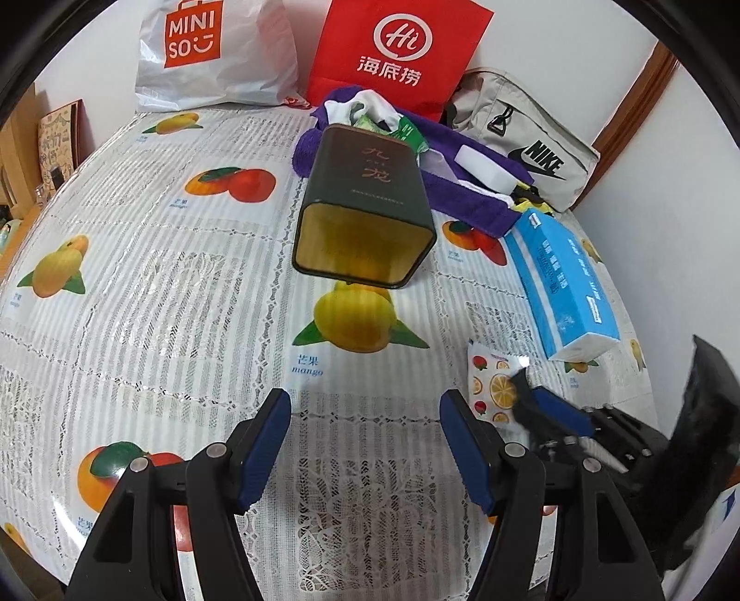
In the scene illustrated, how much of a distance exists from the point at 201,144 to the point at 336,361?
11.02 inches

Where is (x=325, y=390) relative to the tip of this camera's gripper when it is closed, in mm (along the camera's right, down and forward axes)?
(-21, 3, 21)

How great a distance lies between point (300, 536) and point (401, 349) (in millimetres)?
127

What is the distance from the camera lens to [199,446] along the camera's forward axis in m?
0.11

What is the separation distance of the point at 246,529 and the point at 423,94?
1.775 ft

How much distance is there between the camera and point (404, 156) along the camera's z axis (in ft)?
0.63

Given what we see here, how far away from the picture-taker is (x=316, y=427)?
0.458 ft

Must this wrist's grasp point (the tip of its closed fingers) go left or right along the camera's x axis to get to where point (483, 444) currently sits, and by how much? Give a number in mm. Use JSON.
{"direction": "right", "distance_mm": 37}

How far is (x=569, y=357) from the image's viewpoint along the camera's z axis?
0.22 meters

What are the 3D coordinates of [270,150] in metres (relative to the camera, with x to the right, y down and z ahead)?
(-0.101, -0.181, 0.250)

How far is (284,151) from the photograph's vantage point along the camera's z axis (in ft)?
0.84

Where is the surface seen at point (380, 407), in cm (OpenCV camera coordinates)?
(0.9, 4.9, 15.7)

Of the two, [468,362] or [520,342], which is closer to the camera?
[468,362]

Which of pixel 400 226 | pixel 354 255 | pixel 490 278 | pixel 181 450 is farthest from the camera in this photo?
pixel 490 278

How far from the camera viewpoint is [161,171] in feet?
0.64

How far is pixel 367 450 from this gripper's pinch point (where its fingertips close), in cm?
3.7

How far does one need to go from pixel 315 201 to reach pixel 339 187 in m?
0.02

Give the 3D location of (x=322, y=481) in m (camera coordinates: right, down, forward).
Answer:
(-0.022, 0.081, 0.126)

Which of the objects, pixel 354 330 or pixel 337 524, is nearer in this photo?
pixel 337 524

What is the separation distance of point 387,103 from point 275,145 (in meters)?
0.17

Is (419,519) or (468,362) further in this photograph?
(468,362)

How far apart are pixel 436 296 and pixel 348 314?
0.248 ft

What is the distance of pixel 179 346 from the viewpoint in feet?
0.44

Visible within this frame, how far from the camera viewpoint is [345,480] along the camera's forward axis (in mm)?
130

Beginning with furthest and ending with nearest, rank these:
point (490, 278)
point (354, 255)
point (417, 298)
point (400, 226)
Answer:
point (490, 278)
point (417, 298)
point (354, 255)
point (400, 226)

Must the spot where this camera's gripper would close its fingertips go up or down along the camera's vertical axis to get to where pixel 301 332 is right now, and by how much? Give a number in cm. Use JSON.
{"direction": "up", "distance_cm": 2.8}

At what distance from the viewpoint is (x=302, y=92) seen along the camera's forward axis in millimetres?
334
